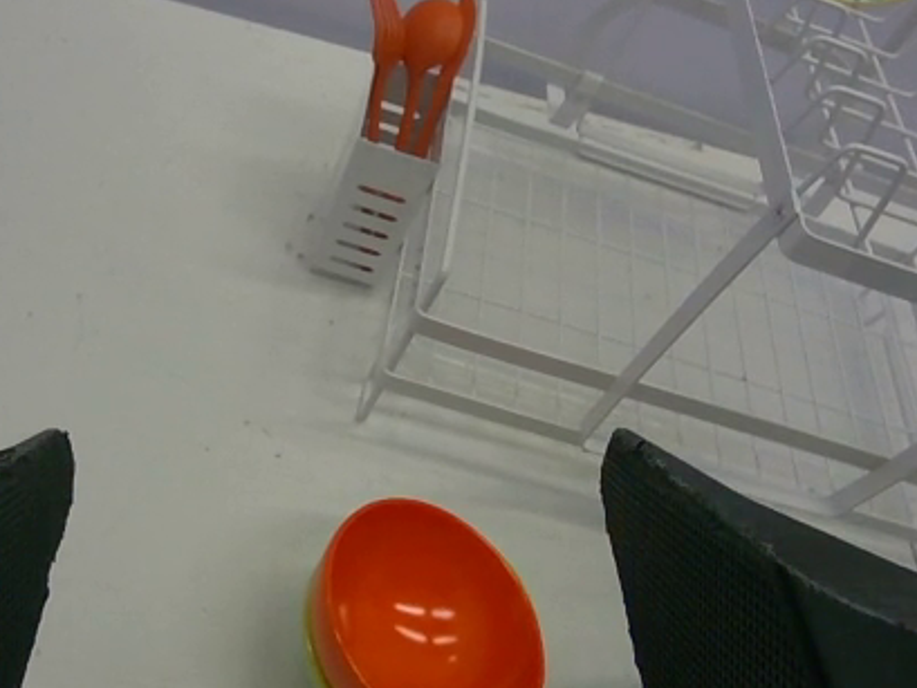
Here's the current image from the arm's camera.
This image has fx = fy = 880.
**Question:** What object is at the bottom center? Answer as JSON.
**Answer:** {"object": "bowl"}

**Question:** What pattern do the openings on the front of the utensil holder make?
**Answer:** Horizontal slots

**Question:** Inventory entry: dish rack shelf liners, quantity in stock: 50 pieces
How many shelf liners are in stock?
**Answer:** There are 50 shelf liners in stock.

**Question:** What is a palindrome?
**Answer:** A palindrome is a word or phrase that reads the same forwards and backwards.

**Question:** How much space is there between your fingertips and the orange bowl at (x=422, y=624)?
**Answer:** 0.277 meters, roughly.

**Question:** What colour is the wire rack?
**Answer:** White

